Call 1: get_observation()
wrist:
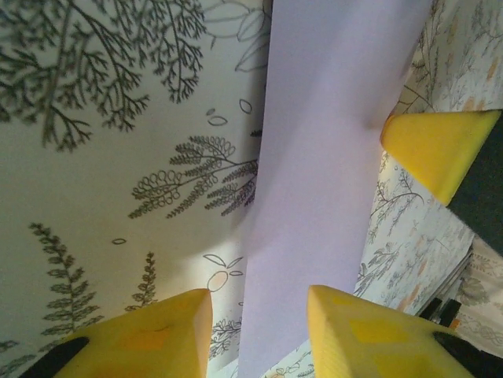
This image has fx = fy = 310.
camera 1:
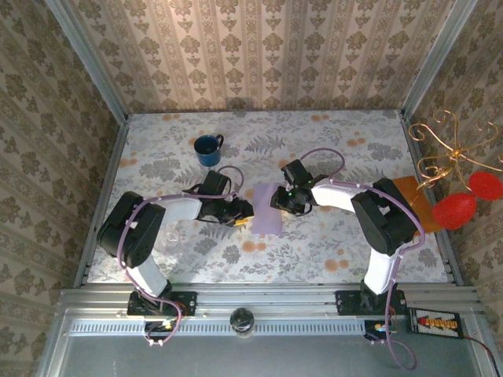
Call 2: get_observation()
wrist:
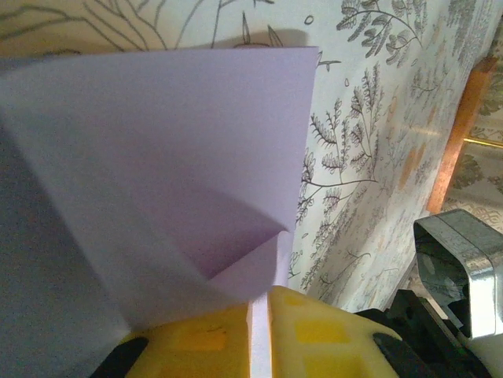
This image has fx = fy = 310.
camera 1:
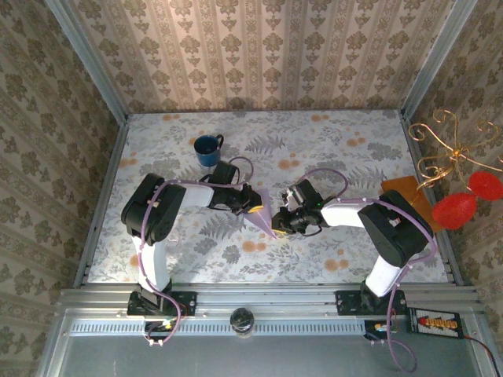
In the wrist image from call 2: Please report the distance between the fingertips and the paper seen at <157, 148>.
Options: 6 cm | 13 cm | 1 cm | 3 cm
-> 6 cm
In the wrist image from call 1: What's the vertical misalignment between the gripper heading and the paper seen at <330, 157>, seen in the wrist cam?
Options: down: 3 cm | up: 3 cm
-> up: 3 cm
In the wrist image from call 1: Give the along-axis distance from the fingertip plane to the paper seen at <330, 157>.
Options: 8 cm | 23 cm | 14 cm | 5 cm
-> 5 cm
